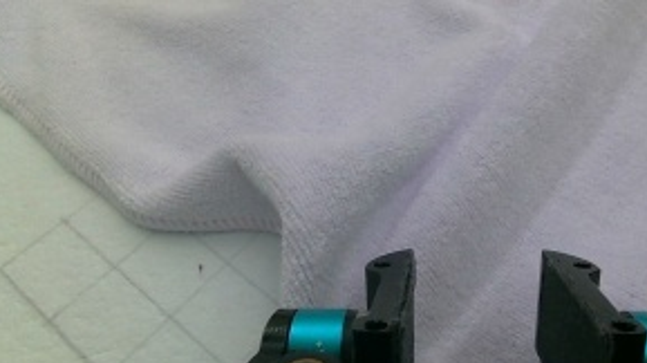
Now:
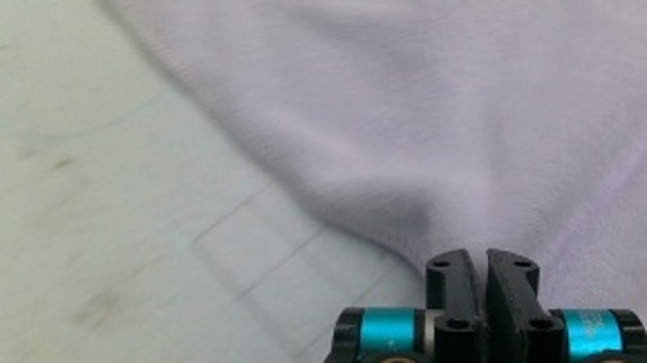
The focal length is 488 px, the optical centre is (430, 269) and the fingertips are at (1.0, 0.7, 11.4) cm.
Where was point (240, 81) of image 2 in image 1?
[62, 96]
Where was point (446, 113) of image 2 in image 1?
[275, 114]
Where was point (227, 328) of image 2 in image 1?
[29, 356]
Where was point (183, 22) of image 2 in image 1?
[4, 38]
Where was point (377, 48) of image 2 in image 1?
[207, 51]
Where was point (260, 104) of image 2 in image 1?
[81, 118]
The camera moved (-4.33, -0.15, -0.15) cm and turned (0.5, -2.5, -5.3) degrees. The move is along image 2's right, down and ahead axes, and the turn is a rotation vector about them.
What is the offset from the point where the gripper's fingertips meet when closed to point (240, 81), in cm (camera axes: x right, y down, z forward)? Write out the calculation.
Same point in image 1: (62, 96)
Lens distortion: small
With the camera's turn undone = (62, 96) rotated by (-0.5, 2.5, 5.3) degrees = (112, 75)
Shift in x = 112 − 240 = -128 px
Pixels from centre = 112 − 430 = -318 px
Depth = (focal length × move right − pixels from centre × move ahead) / shift = (488 × (-4.33) − (-318) × (-0.15)) / (-128) = (-2113.04 − 47.7) / (-128) = -2160.74 / (-128) = 16.9 cm
Right of the camera = (x − centre x) × depth / focal length = (240 − 430) × 16.9 / 488 = -6.6 cm
Down from the camera = (y − centre y) × depth / focal length = (81 − 269) × 16.9 / 488 = -6.5 cm
Offset = (right, down, depth) − fingertips = (-6.6, -6.5, 16.9) − (1.0, 0.7, 11.4) = (-7.6, -7.2, 5.5) cm
If I closed now, would that point be between the fingertips? no
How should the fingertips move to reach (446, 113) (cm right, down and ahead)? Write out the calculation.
Same point in image 1: (275, 114)
Lens distortion: small
With the camera's turn undone = (275, 114) rotated by (-0.5, 2.5, 5.3) degrees = (313, 108)
Shift in x = 313 − 446 = -133 px
Pixels from centre = 313 − 430 = -117 px
Depth = (focal length × move right − pixels from centre × move ahead) / shift = (488 × (-4.33) − (-117) × (-0.15)) / (-133) = (-2113.04 − 17.55) / (-133) = -2130.59 / (-133) = 16.0 cm
Right of the camera = (x − centre x) × depth / focal length = (446 − 430) × 16.0 / 488 = 0.5 cm
Down from the camera = (y − centre y) × depth / focal length = (113 − 269) × 16.0 / 488 = -5.1 cm
Offset = (right, down, depth) − fingertips = (0.5, -5.1, 16.0) − (1.0, 0.7, 11.4) = (-0.5, -5.8, 4.6) cm
If I closed now, would that point be between the fingertips? no
